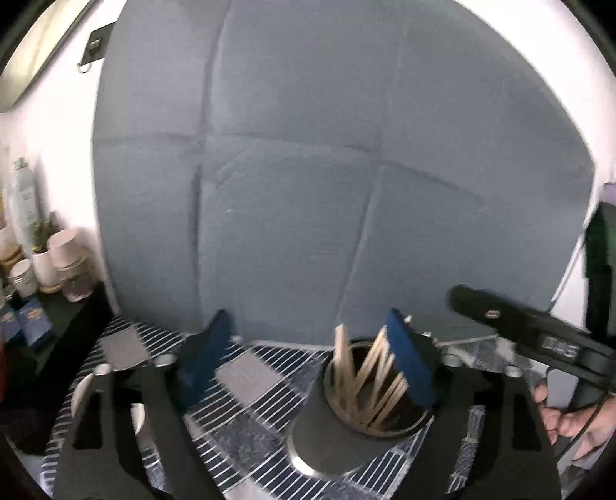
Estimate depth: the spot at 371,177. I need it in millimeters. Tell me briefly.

Measured from the camera, the spot at 371,177 is 255mm away.

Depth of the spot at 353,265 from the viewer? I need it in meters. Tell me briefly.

The camera is separated from the spot at 353,265 by 0.309m.

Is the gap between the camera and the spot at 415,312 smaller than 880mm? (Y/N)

Y

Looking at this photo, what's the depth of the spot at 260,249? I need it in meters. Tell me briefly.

The distance from the camera to the spot at 260,249 is 0.290m.

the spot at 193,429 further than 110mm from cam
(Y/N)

Y

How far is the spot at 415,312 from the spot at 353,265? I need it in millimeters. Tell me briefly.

The 3D distance between the spot at 415,312 and the spot at 353,265 comes to 162mm.

